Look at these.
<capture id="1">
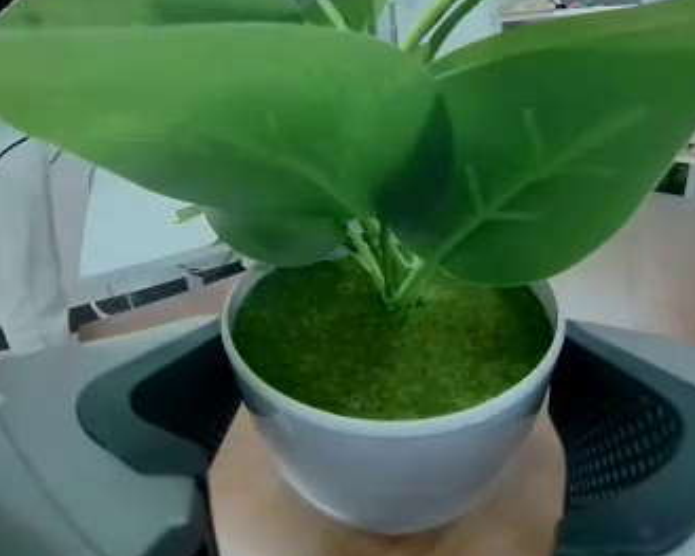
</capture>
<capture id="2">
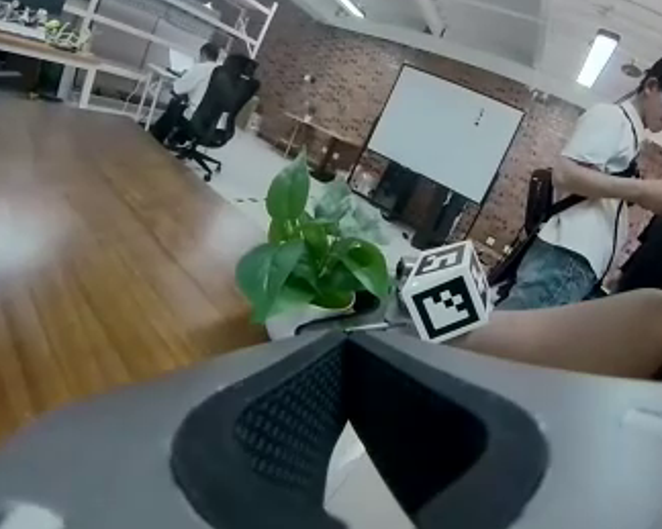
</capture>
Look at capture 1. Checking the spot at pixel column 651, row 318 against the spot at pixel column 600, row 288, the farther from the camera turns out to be the spot at pixel column 600, row 288.
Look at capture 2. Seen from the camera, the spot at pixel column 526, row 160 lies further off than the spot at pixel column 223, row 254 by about 2835 mm.
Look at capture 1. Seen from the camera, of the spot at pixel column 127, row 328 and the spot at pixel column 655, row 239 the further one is the spot at pixel column 655, row 239.
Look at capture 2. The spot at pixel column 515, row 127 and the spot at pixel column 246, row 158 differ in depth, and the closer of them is the spot at pixel column 515, row 127.
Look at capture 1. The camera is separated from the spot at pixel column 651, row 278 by 301 mm.
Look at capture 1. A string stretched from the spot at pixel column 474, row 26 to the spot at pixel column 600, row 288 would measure 3029 mm.
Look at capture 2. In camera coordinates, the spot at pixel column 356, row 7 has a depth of 3036 mm.
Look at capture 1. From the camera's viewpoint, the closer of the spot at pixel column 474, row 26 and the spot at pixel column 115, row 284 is the spot at pixel column 115, row 284.
